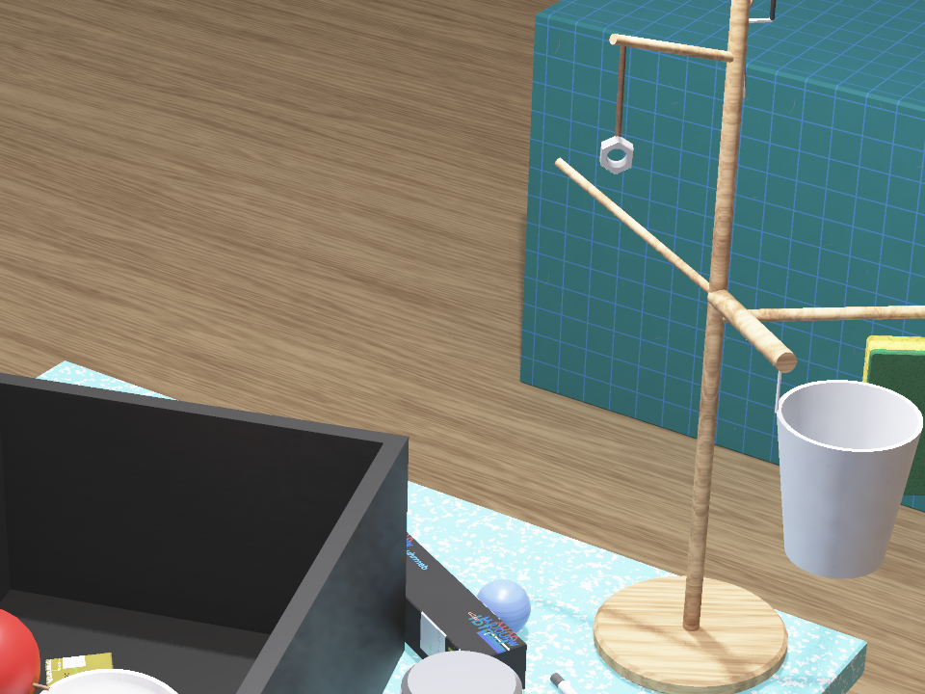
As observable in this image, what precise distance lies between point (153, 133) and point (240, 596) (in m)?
2.466

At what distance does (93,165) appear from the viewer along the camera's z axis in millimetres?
4112

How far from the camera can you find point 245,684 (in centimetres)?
150.6

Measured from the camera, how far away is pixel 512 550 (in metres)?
1.956

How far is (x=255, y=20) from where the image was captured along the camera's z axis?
467.6cm

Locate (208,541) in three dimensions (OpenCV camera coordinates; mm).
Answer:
(-174, 133, 1824)

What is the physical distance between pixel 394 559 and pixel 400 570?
2.3 cm

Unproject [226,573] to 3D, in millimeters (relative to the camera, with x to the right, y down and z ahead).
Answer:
(-162, 156, 1833)

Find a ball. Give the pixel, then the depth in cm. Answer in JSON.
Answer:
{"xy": [507, 602], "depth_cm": 183.4}

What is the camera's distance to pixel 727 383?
3344 mm

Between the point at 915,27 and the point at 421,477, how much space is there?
0.823 metres

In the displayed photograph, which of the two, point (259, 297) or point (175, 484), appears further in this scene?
point (259, 297)

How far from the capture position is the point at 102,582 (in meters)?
1.864

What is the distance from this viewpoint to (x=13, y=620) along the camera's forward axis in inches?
63.29

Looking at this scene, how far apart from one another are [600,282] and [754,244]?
0.238 m

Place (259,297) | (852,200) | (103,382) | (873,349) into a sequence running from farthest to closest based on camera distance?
(259,297) → (852,200) → (103,382) → (873,349)

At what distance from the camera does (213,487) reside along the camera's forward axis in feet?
5.915

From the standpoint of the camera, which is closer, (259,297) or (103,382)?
(103,382)
